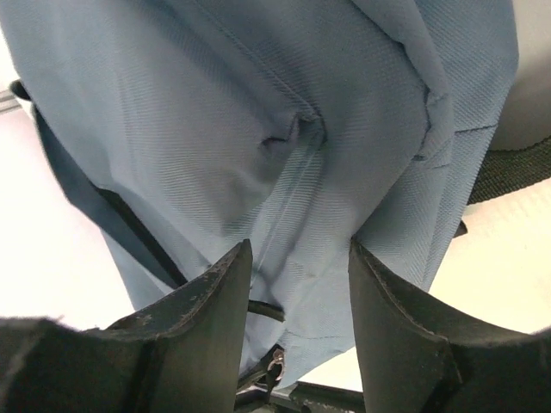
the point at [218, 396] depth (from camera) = 9.0 cm
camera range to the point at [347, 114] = 11.6 cm
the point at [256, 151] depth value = 13.0 cm
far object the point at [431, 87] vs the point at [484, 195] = The point at [484, 195]
